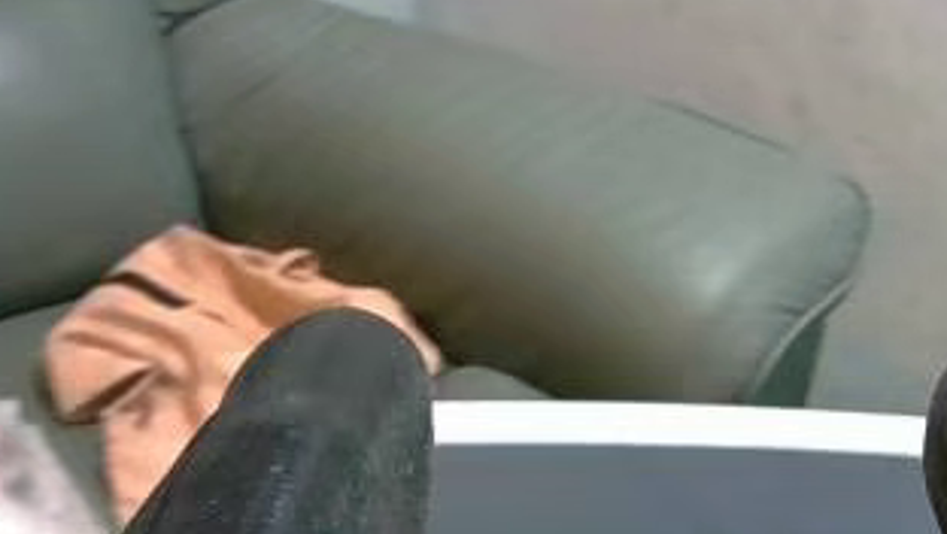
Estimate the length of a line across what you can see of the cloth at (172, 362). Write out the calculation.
Real size ≈ 19.6 cm
Opposite edges: (59, 417), (341, 282)
Size in pixels = sqrt((341 - 59)^2 + (417 - 282)^2) = 313 px
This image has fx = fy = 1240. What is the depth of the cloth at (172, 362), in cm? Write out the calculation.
Distance = focal length * real size / size in pixels = 1240 * 19.6 / 313 = 77.6 cm
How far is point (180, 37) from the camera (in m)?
0.985
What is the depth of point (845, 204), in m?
0.855
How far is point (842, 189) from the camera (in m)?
0.864
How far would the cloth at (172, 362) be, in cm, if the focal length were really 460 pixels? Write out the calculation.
Distance = focal length * real size / size in pixels = 460 * 19.6 / 313 = 28.8 cm
